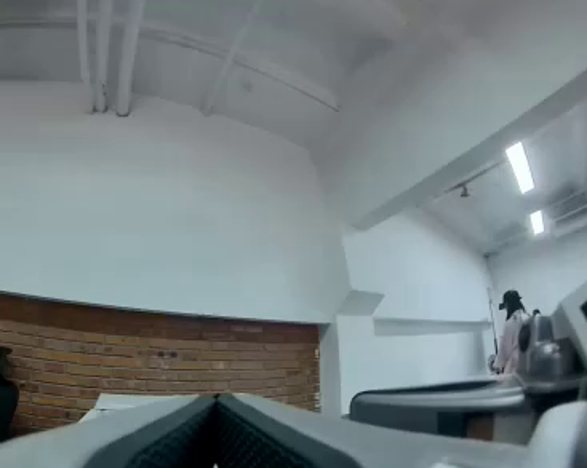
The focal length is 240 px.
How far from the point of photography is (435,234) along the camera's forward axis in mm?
3595

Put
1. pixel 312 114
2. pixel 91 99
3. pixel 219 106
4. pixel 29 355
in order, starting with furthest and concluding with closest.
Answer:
pixel 312 114 → pixel 219 106 → pixel 91 99 → pixel 29 355

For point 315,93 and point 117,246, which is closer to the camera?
point 117,246

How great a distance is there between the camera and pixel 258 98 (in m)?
1.930

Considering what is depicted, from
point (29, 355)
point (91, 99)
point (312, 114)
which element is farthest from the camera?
point (312, 114)

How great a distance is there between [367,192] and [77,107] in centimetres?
217.3

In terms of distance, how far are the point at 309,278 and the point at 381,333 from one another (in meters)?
0.935

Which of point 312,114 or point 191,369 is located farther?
point 312,114

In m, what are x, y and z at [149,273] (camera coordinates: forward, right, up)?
(1.078, -0.732, -0.191)

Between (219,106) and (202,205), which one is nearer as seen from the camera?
(202,205)

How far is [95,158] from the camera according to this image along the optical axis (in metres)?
1.142

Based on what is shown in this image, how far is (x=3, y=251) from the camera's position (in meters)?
0.633

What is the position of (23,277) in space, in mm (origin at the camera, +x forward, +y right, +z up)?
(661, -1241, -148)

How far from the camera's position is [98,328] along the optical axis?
0.893 metres

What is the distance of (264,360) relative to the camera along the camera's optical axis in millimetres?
1404

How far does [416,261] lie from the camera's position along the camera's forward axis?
2786 millimetres

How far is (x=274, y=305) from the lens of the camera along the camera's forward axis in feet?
4.821

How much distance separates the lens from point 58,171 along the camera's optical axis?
969 millimetres

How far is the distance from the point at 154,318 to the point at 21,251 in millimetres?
807

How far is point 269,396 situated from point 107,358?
1013 millimetres

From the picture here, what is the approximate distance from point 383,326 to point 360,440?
234.3 centimetres

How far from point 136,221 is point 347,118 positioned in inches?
74.69

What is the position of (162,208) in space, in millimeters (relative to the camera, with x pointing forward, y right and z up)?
(1282, -751, 175)
